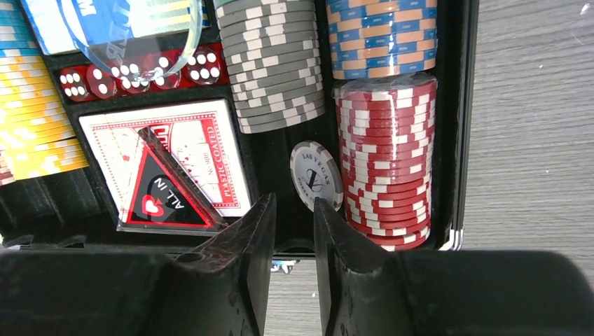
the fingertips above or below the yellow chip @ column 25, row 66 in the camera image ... below
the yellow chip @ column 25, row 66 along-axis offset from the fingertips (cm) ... 5.1
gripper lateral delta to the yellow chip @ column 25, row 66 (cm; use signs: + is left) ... 13.3
